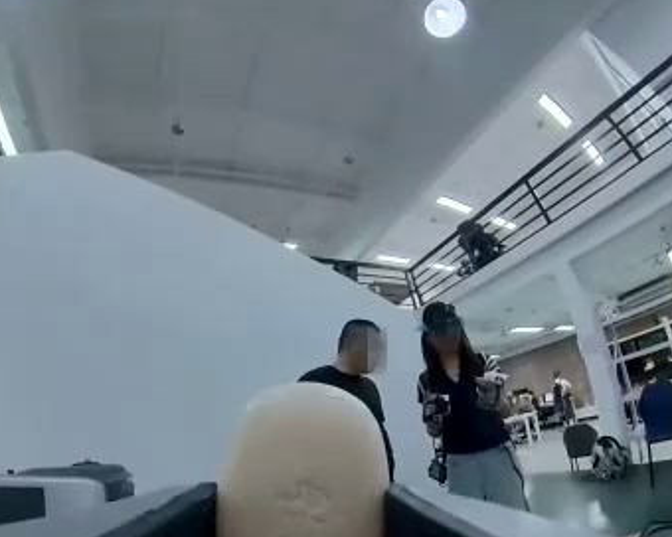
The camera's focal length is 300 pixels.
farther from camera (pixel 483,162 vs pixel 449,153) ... pixel 483,162
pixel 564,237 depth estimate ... 295 cm
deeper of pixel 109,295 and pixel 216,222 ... pixel 216,222
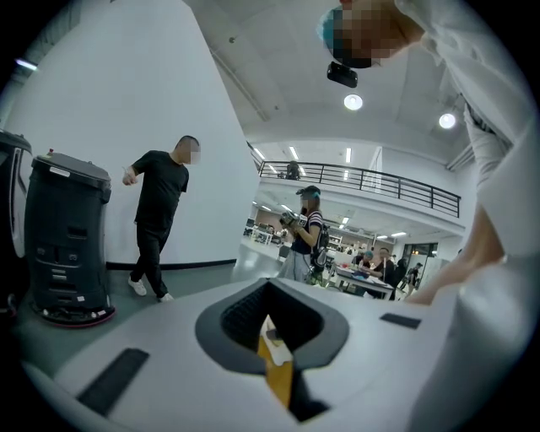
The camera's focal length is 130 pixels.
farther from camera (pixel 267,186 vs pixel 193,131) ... pixel 267,186
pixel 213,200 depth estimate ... 186 cm
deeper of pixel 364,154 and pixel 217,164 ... pixel 364,154
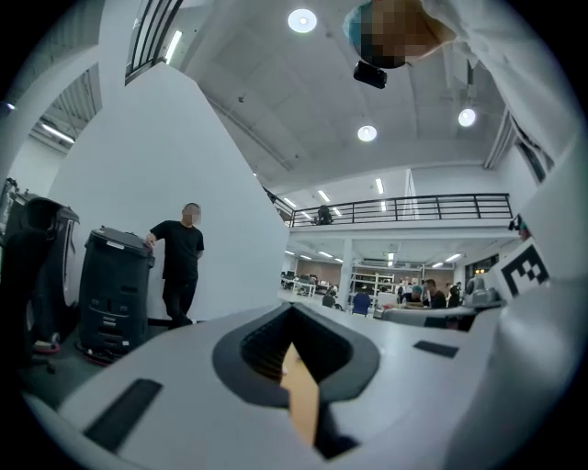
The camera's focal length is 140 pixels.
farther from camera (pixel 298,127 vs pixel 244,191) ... pixel 298,127
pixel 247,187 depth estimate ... 219 cm
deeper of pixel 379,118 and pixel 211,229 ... pixel 379,118
